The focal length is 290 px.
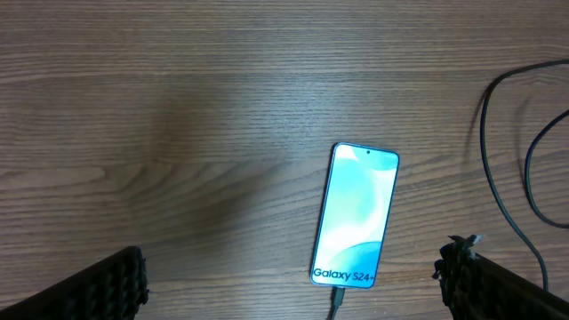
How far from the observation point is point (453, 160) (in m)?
0.333

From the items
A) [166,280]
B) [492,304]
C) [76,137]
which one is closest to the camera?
[492,304]

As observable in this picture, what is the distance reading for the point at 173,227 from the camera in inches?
11.74

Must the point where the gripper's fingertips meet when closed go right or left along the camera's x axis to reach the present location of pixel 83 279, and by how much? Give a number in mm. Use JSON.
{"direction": "left", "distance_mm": 47}

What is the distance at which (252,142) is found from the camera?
0.300 metres

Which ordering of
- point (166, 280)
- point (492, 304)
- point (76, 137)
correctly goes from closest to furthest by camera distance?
point (492, 304) < point (76, 137) < point (166, 280)

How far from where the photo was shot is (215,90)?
29.0cm

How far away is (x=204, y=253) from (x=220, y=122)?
13.9cm

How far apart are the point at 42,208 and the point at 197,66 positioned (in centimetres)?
20.6

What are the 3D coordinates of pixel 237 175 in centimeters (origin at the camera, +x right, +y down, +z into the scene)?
(-4.9, 1.5, 30.2)

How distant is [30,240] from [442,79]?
0.459 meters

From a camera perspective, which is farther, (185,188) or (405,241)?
(405,241)

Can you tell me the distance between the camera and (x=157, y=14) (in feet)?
0.904

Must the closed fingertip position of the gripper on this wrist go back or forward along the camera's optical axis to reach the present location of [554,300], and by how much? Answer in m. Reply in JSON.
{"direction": "back", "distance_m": 0.034}

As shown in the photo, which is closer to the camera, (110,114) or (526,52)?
(110,114)

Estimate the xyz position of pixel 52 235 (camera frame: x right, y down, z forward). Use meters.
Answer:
(-0.230, 0.074, 0.283)

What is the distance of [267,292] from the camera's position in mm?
319

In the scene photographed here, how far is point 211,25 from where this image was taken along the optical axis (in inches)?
11.14

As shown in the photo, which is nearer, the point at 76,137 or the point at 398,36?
the point at 76,137

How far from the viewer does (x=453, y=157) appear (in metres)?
0.333

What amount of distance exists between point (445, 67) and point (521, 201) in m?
0.193

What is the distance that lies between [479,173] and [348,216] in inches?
6.70

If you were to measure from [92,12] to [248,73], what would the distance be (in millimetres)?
154

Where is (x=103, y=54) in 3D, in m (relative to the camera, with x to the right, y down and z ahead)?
(-0.173, -0.101, 0.273)

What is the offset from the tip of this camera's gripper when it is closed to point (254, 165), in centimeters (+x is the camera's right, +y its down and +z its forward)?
(-3.1, -2.8, 20.8)

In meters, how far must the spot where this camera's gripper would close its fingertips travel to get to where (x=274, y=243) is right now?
0.227

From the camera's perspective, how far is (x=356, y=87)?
0.309m
